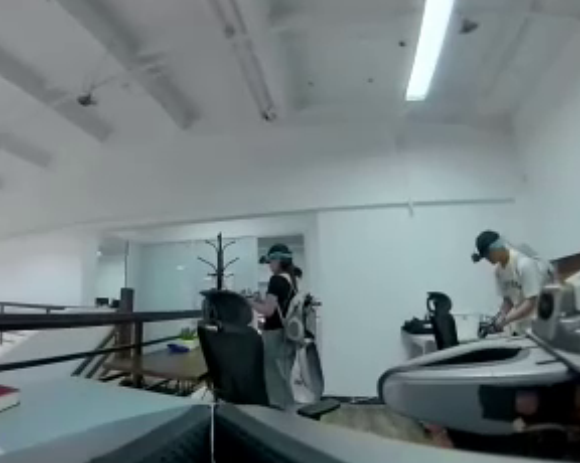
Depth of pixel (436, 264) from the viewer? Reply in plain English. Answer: Relative to the camera, pixel (436, 264) sits at a depth of 3.50 meters.
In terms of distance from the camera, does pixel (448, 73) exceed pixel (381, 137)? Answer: No
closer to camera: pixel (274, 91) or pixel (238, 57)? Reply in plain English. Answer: Between pixel (238, 57) and pixel (274, 91), the nearer to the camera turns out to be pixel (238, 57).
